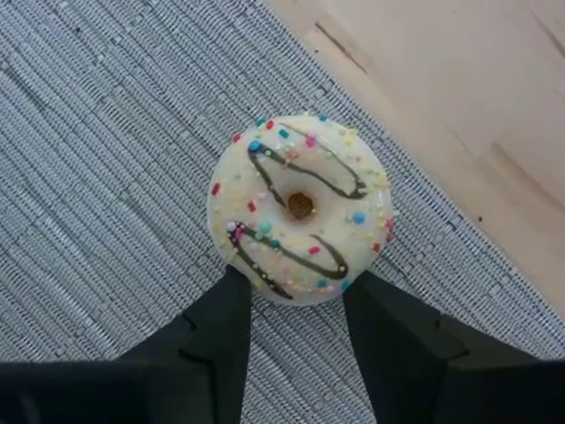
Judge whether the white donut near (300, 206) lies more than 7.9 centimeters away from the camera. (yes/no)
Yes.
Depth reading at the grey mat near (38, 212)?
Roughly 11.3 centimeters.
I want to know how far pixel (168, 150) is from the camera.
Roughly 11.4 centimeters.
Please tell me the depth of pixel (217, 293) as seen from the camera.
Roughly 8.5 centimeters.
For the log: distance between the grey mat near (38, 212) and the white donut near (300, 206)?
Roughly 8.1 centimeters.
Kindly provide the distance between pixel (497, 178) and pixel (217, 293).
Roughly 9.0 centimeters.
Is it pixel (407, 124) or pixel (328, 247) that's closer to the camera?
Pixel (328, 247).
